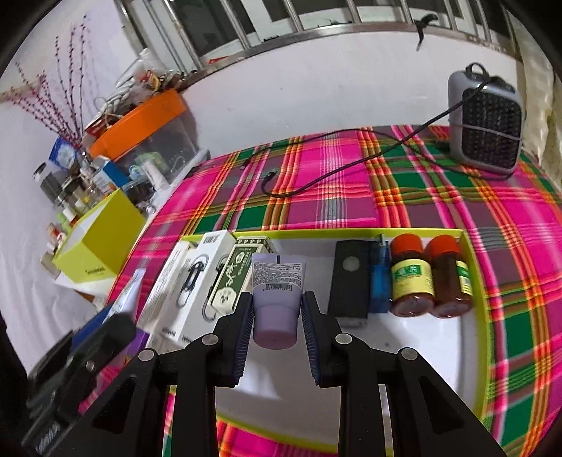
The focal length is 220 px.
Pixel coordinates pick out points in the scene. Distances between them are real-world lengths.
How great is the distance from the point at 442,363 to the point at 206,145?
715 millimetres

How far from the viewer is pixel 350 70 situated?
0.377 metres

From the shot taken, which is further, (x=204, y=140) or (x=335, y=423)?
(x=204, y=140)

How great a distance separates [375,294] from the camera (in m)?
0.132

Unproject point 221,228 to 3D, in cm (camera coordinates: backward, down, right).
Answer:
(-27.6, -1.7, -7.5)

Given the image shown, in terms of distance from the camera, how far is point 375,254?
0.491ft

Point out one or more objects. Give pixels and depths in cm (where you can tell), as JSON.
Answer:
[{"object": "green box", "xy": [235, 274], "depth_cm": 16.8}, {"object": "small grey heater", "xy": [487, 123]}, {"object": "orange-lidded clear bin", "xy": [141, 120]}, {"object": "yellow box", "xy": [102, 253], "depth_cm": 28.1}]

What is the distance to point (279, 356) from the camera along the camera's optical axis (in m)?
0.146

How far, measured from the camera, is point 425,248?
141 mm

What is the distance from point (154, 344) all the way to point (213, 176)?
0.339 m

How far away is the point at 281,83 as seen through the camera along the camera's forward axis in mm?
435

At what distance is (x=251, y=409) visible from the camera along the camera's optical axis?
12.4 cm

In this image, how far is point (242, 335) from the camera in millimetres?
84

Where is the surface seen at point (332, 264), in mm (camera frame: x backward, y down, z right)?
(-182, 20, 46)

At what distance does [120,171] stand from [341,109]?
0.598 metres

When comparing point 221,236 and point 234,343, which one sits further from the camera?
point 221,236

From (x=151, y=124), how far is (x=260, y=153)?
10.43 inches

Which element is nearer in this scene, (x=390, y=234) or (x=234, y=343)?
(x=234, y=343)
